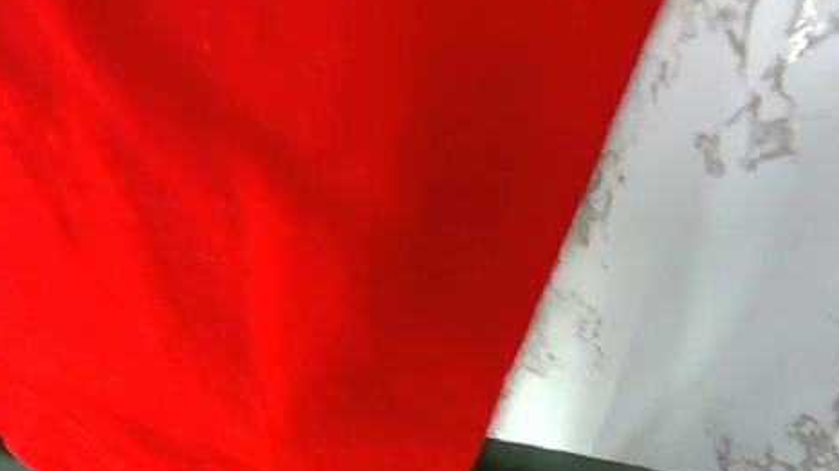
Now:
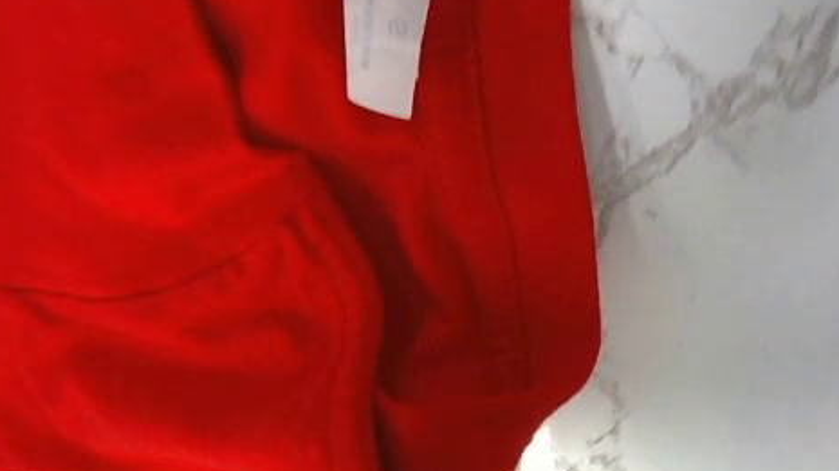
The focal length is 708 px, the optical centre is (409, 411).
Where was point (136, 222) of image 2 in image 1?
out of view
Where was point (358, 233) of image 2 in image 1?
out of view
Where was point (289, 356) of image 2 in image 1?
out of view
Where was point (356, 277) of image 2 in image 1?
out of view
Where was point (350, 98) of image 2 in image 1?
out of view
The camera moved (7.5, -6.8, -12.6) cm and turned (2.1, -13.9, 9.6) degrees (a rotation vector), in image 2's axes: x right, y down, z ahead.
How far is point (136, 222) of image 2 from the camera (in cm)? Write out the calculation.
In image 1: out of view, so can't triangulate
Depth ≈ 16.8 cm
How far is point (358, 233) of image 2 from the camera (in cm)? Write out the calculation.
In image 1: out of view, so can't triangulate
Depth ≈ 15.0 cm
